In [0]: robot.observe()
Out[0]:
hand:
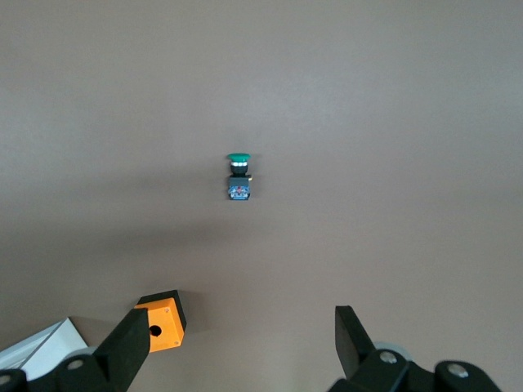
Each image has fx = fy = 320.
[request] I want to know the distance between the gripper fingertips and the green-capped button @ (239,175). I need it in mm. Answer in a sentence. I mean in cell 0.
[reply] The gap between the jaw tips and the green-capped button @ (239,175) is about 397mm.
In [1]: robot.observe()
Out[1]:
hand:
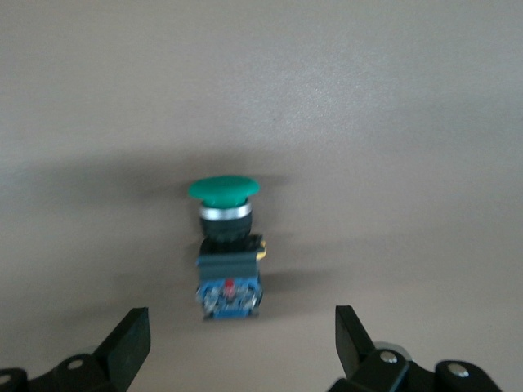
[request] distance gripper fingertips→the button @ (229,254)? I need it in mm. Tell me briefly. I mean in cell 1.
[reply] The button @ (229,254) is located 33mm from the end effector's fingertips.
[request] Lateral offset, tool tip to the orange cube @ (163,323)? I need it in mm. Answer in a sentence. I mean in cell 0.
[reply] With respect to the gripper tips, the lateral displacement of the orange cube @ (163,323) is 159mm left.
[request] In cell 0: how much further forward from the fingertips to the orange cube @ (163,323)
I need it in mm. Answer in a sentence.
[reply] Only counting the approach direction, the orange cube @ (163,323) is forward of the fingertip plane by 361mm.
